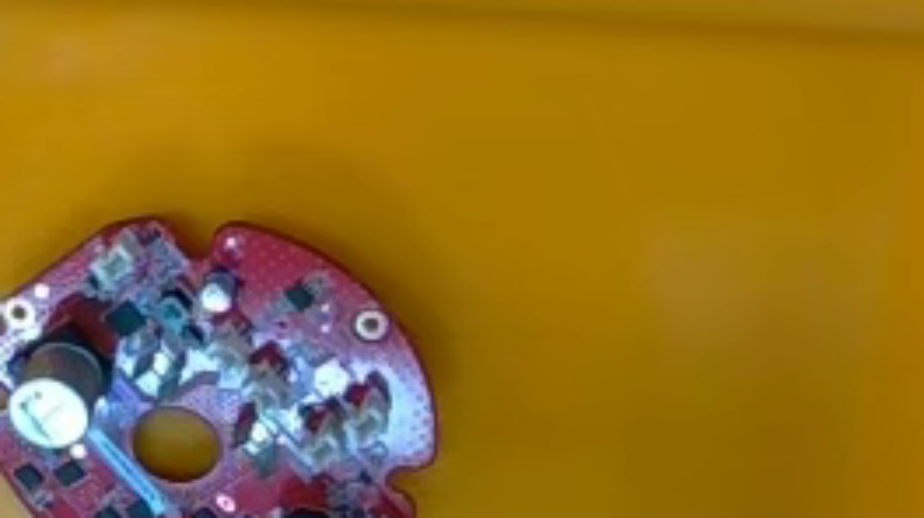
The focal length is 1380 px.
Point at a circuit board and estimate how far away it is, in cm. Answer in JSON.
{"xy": [309, 397], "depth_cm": 27.1}
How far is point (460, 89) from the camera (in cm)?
26.2
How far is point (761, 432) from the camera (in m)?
0.291
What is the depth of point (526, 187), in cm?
27.0
